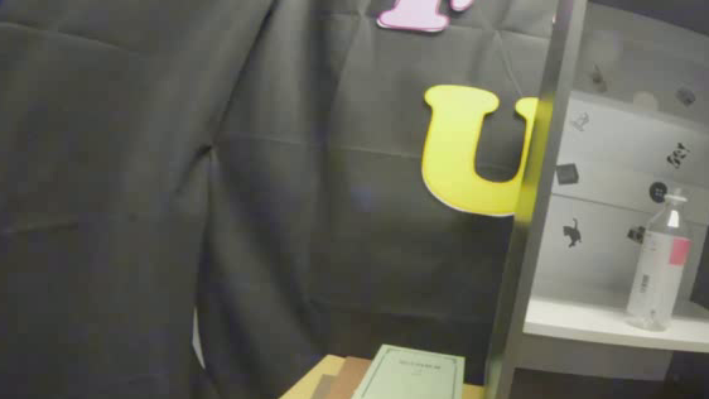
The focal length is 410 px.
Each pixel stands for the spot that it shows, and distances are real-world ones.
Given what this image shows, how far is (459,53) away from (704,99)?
0.587 metres

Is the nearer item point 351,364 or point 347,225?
point 351,364

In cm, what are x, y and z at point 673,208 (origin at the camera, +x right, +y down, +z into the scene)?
(39.4, 0.3, 39.0)

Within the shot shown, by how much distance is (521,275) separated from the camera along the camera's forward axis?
1.270 feet

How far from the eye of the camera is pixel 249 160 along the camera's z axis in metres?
1.030

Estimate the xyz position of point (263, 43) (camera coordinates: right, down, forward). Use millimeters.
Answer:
(-298, -494, 1063)

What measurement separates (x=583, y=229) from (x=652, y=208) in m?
0.145

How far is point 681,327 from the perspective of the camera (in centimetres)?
38.2

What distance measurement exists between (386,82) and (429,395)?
79.5cm

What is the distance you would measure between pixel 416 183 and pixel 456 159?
0.357ft

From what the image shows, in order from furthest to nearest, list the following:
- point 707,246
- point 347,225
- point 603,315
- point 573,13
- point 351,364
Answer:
point 347,225 → point 351,364 → point 707,246 → point 603,315 → point 573,13

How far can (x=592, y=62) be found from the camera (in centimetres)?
63.7

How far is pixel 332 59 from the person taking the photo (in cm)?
101.7

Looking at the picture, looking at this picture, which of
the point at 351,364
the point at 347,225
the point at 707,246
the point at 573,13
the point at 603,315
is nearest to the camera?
the point at 573,13

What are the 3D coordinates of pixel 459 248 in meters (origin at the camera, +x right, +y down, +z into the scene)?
(0.236, 0.124, 0.878)

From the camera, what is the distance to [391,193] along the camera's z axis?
36.83 inches

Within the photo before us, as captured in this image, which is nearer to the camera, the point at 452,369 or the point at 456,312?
the point at 452,369

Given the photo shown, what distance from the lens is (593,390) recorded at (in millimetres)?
540

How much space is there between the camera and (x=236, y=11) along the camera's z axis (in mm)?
969

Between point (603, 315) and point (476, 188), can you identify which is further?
point (476, 188)

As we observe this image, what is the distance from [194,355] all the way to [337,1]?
44.75 inches

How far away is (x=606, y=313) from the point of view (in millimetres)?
447

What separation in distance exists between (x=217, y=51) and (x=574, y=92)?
0.862 meters
